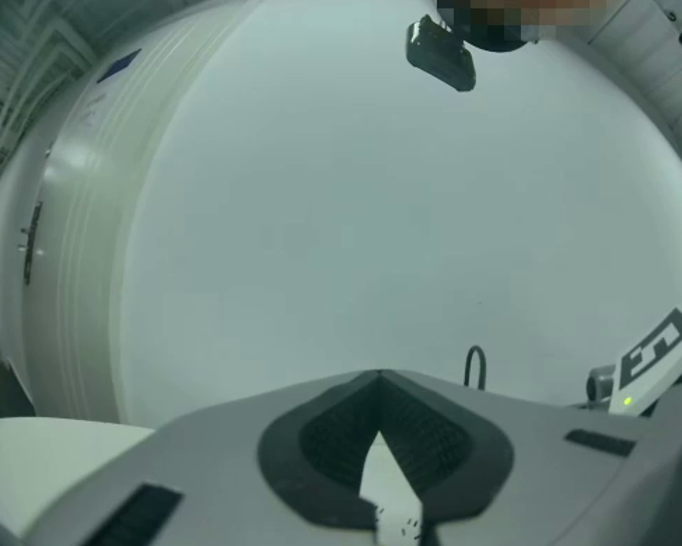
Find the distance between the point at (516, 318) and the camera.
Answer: 26.7 cm
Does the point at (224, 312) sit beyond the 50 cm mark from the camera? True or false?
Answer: false
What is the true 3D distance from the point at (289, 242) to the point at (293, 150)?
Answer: 15.1 cm
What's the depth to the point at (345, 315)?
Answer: 30.6 cm
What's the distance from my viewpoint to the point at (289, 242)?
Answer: 31.4 cm
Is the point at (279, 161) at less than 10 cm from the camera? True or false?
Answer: false
